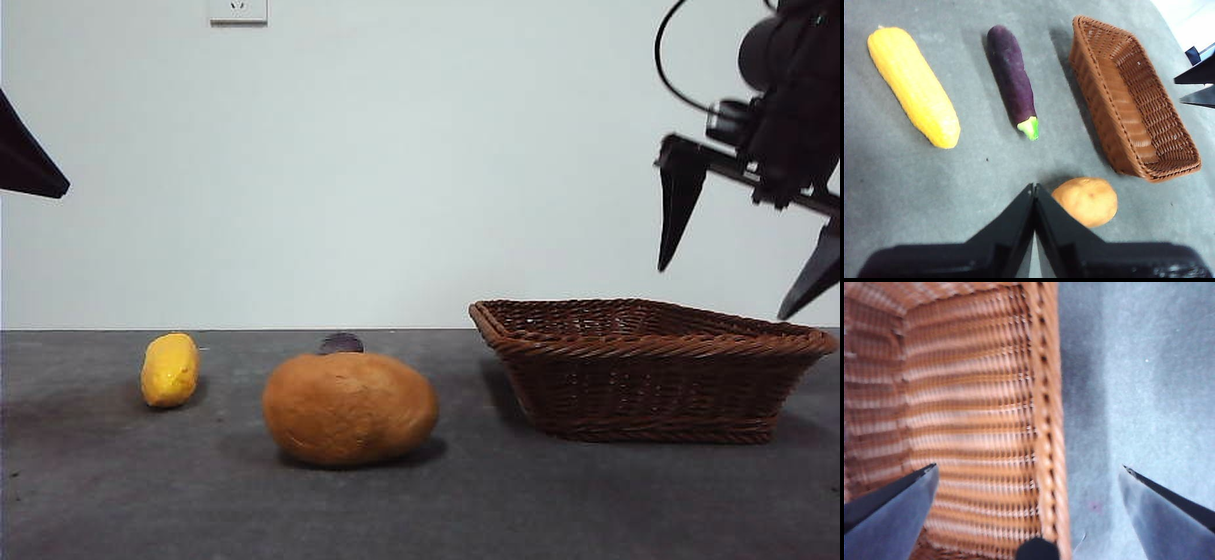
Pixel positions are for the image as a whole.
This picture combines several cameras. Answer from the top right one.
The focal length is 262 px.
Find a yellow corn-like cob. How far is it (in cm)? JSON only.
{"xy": [913, 87], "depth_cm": 24.7}
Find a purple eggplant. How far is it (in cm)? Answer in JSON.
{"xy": [1012, 79], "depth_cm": 32.9}
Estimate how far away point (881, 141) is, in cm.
24.2
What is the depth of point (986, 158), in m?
0.294
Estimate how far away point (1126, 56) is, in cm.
52.9
